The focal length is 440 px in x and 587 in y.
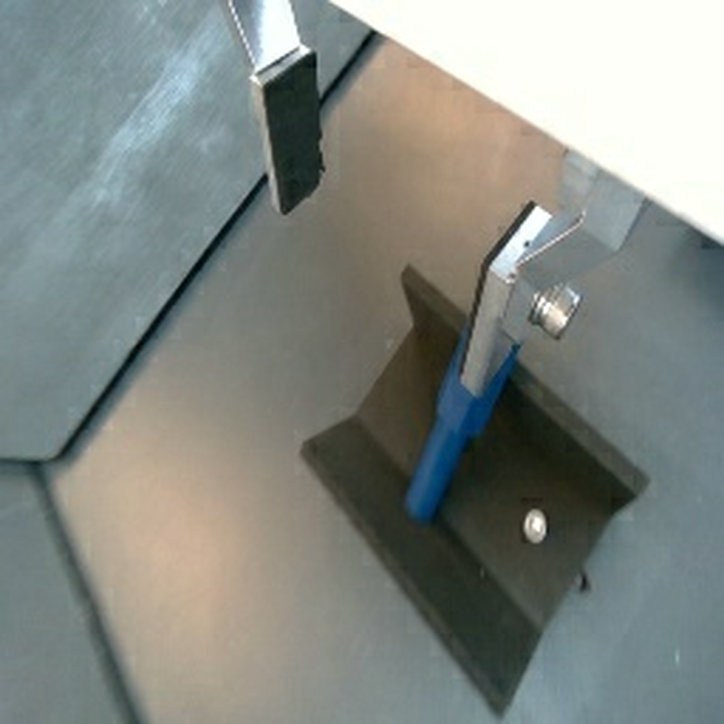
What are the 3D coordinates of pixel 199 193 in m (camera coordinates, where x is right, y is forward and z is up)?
(-0.108, 0.306, 0.088)

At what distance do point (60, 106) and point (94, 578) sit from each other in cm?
22.6

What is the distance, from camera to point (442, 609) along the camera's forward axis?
0.591 ft

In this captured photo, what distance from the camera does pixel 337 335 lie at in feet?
0.889

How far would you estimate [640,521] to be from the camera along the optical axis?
19.9 centimetres

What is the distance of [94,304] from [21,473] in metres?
0.103

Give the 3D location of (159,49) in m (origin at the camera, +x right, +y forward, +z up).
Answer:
(-0.129, 0.290, 0.155)

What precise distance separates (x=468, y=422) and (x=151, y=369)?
226mm

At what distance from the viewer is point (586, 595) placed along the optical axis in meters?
0.197

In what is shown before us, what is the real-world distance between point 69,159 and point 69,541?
0.187 metres

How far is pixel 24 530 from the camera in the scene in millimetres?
280

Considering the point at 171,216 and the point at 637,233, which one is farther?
the point at 171,216

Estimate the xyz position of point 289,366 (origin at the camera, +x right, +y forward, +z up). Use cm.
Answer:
(-4.0, 27.5, -0.2)

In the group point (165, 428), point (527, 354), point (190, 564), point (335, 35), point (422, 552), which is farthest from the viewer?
point (335, 35)

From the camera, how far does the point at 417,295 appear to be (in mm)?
211

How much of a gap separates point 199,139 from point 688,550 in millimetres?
327

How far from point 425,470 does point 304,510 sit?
0.262 feet

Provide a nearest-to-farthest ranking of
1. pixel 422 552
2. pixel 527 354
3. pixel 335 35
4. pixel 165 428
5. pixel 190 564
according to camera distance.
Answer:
1. pixel 422 552
2. pixel 527 354
3. pixel 190 564
4. pixel 165 428
5. pixel 335 35

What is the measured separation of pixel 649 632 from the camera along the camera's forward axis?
0.187 meters

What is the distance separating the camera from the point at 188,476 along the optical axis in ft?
0.897

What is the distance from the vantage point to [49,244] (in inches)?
11.24

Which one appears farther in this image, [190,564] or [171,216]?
[171,216]

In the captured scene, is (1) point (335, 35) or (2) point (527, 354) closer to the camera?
(2) point (527, 354)
